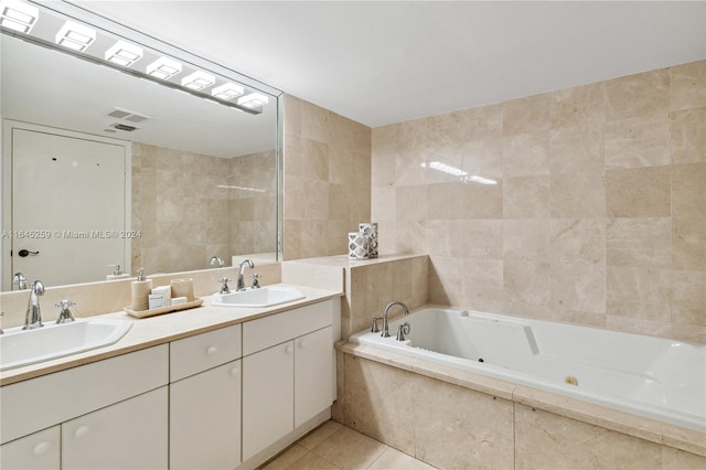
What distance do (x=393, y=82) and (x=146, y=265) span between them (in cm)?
202

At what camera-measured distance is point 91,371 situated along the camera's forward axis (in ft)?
3.89

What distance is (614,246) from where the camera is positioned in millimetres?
2326

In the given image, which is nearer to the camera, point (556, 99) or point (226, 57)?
point (226, 57)

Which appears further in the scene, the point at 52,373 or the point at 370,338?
the point at 370,338

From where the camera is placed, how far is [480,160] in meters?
2.85

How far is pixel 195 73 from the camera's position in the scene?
2.13 metres

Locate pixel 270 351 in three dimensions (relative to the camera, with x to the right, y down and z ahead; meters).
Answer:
(-0.45, 0.63, 1.82)

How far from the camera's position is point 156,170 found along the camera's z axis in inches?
77.5

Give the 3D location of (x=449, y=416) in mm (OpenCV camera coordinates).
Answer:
(524, 985, 1813)

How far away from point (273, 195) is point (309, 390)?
1.44 metres

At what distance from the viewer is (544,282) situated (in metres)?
2.59

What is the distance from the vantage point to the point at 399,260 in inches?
107

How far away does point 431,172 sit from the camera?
3102 millimetres

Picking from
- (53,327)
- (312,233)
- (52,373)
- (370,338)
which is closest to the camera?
(52,373)

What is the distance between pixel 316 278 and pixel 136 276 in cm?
109

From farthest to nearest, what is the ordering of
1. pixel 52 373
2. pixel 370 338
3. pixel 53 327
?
pixel 370 338 > pixel 53 327 > pixel 52 373

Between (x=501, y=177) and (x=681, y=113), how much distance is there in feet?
3.63

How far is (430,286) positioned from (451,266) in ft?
0.93

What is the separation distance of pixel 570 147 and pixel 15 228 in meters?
3.32

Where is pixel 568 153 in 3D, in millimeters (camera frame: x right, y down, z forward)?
(1595, -600, 2471)

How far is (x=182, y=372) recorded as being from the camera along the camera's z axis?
1.44 metres
